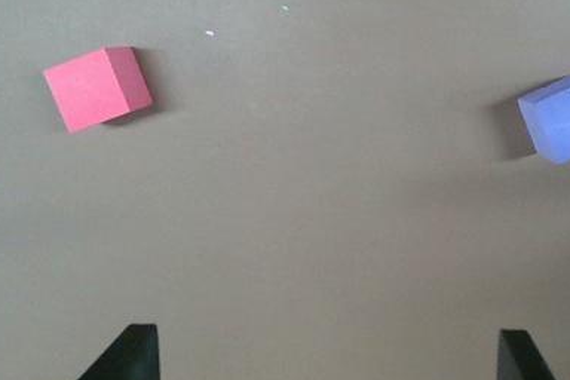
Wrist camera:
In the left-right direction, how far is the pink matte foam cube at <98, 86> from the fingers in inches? 8.9 in left
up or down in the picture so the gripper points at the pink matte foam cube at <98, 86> up
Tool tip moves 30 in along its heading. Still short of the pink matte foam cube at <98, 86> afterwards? no
